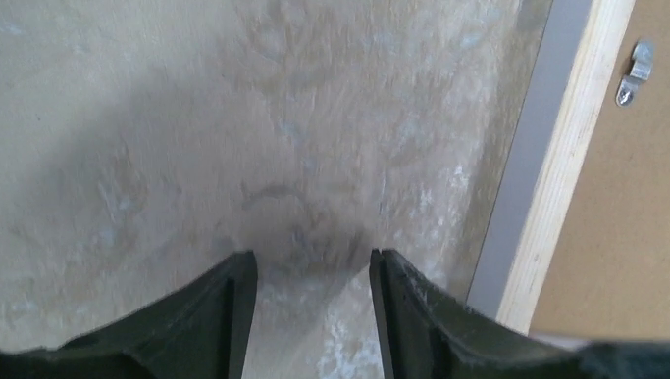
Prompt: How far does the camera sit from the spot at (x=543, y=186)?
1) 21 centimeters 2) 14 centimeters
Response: 2) 14 centimeters

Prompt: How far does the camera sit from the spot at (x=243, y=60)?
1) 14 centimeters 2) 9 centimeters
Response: 1) 14 centimeters

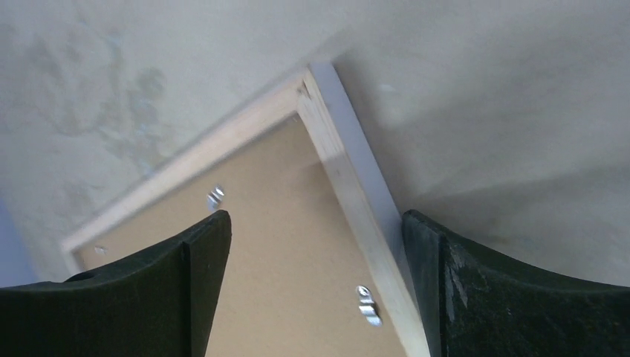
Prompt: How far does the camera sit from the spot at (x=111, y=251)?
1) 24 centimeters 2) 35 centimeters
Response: 2) 35 centimeters

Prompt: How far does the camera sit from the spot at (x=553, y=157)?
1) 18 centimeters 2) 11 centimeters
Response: 2) 11 centimeters

